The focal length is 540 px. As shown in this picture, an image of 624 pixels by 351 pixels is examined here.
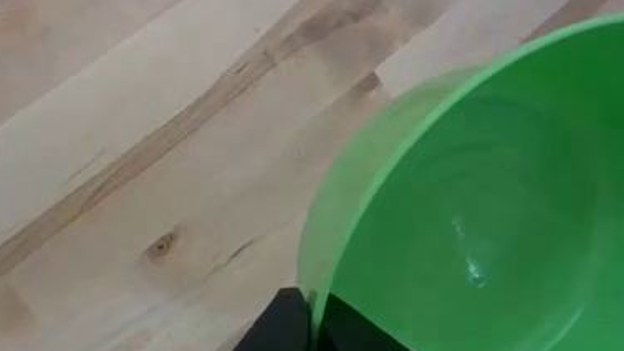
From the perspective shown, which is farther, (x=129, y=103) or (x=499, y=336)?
(x=129, y=103)

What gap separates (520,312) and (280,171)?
15.8 cm

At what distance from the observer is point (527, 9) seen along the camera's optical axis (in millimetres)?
366

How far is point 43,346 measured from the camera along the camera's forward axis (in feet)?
0.777

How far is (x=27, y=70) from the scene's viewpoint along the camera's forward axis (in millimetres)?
242

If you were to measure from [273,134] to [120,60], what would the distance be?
0.087 metres

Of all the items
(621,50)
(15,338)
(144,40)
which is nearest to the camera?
(621,50)

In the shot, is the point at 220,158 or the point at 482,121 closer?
the point at 482,121

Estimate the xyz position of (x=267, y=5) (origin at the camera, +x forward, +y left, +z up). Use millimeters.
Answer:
(293, 25, 90)

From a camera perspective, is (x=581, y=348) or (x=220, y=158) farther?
(x=220, y=158)

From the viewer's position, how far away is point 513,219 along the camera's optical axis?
0.508ft

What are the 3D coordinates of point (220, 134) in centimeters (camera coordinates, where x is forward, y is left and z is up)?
(27.9, 4.8, 2.1)

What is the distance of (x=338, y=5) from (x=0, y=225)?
0.693 ft

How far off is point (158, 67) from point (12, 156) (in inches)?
3.24

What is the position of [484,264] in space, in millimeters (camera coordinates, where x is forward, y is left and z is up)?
(156, -48, -25)

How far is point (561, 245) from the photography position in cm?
15.9

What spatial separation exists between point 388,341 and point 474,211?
7.8 cm

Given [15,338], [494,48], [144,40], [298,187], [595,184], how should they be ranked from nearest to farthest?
[595,184], [15,338], [144,40], [298,187], [494,48]

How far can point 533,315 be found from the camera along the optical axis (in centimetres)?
16.1

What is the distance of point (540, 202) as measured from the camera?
15.5 cm

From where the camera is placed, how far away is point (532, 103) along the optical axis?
0.466ft

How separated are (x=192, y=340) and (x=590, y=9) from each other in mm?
336

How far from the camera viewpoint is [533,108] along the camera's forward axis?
0.470 feet
